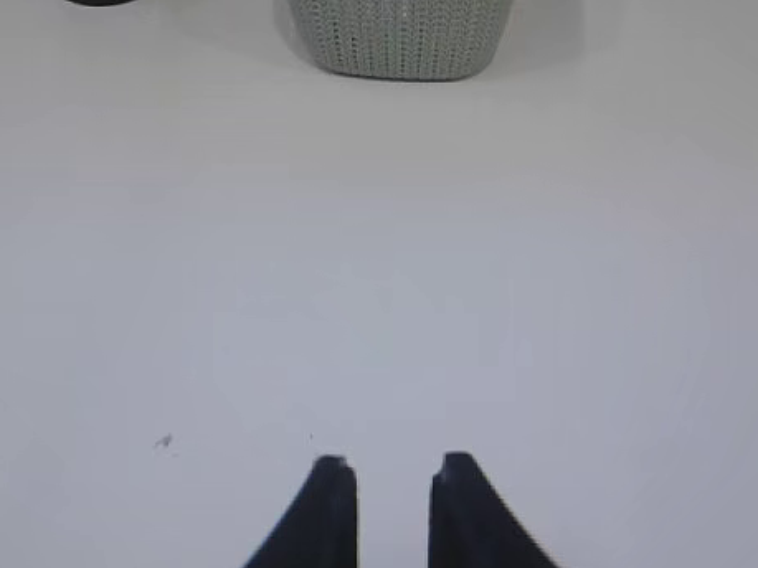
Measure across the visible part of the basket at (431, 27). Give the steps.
Physical span ≈ 13.1 cm
Edge pixels: (293, 12), (507, 12)
Span in pixels = 507 - 293 = 214 px
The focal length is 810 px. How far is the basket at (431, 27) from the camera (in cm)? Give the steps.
Depth = focal length × physical span / span in pixels = 810 × 13.1 / 214 = 49.6 cm
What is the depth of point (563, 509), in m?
0.349
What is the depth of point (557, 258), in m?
0.436
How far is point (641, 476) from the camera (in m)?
0.359
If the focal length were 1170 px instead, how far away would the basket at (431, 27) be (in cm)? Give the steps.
Depth = focal length × physical span / span in pixels = 1170 × 13.1 / 214 = 71.6 cm
